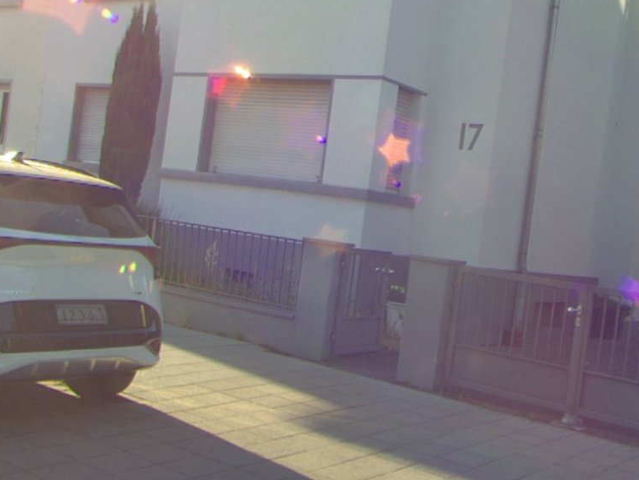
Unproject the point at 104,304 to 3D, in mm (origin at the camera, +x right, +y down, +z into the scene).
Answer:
(-1300, 384, 5557)

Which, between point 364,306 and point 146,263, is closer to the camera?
point 146,263

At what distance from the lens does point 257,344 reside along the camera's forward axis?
9.20m

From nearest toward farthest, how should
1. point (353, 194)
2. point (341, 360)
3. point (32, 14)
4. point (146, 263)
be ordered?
point (146, 263)
point (341, 360)
point (353, 194)
point (32, 14)

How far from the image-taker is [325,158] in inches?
450

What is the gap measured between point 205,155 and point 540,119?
505 cm

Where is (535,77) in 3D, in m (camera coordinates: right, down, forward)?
(3.06, -2.21, 11.56)

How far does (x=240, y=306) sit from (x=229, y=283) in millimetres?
2792

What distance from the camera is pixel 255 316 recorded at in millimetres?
9296

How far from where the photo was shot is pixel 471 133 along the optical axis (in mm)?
11158

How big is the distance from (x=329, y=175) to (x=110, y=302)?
20.0 ft

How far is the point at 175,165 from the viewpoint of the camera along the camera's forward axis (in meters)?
13.5

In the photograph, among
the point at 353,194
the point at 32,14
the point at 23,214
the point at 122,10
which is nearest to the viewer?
the point at 23,214

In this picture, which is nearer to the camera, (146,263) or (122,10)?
(146,263)

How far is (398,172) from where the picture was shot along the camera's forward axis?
11.6 metres

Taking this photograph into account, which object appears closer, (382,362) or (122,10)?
(382,362)

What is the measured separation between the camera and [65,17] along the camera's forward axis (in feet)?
57.1

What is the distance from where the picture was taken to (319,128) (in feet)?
38.6

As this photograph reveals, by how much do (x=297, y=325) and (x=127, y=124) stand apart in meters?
6.84

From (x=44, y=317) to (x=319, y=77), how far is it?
703 cm

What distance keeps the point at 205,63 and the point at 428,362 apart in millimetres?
7065

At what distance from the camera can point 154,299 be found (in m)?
5.89

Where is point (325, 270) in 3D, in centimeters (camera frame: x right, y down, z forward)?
(9, 30, 872)
